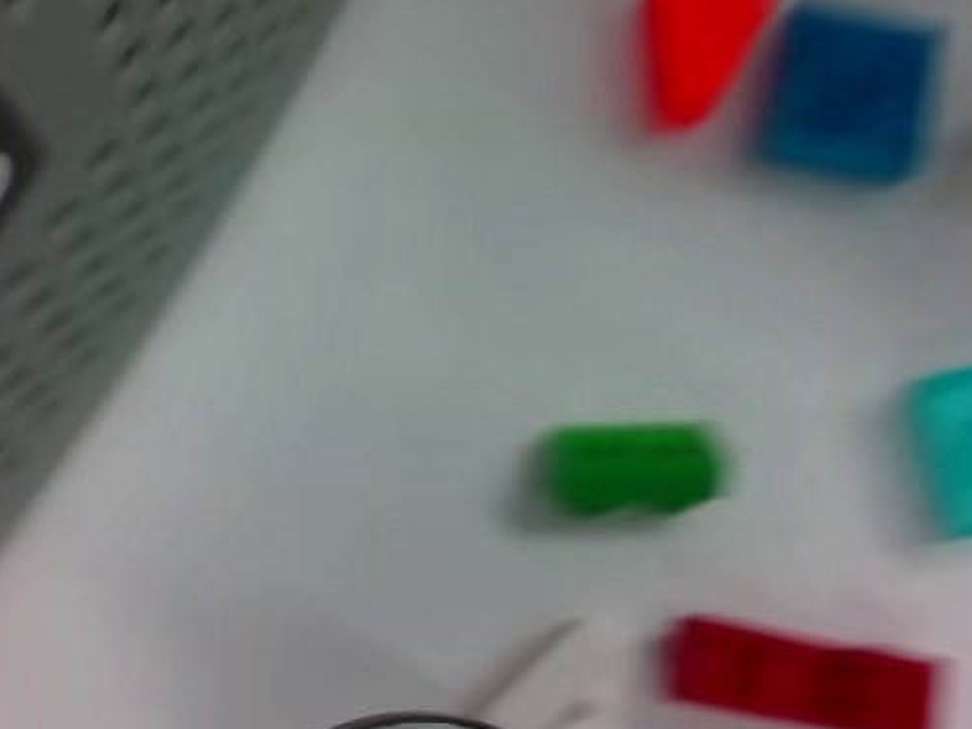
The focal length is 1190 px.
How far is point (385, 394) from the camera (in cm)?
25.0
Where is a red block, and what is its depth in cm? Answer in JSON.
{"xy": [702, 30], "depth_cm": 25.9}
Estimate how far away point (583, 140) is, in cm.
26.8
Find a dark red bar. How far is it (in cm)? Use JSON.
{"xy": [798, 677], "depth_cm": 23.1}
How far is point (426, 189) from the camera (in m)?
0.26
